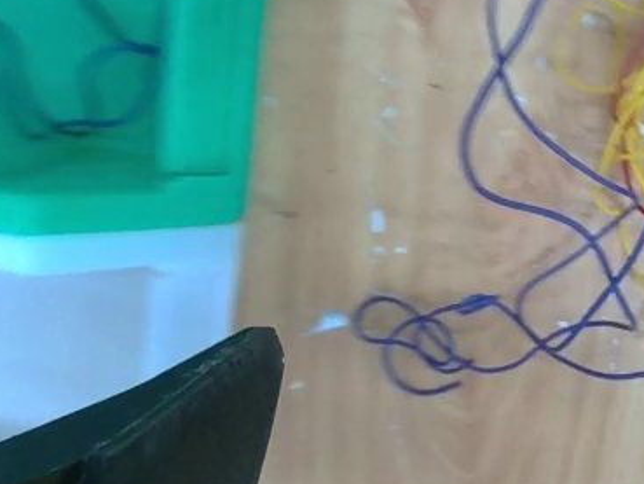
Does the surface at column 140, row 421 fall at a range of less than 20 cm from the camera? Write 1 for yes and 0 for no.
1
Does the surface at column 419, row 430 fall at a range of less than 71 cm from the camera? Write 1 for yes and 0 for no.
1
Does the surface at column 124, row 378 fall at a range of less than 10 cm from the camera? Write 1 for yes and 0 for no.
0
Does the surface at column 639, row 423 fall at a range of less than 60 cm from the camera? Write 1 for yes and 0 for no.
1
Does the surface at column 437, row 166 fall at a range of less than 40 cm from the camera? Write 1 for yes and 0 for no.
1
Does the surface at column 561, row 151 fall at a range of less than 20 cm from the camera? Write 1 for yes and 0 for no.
0
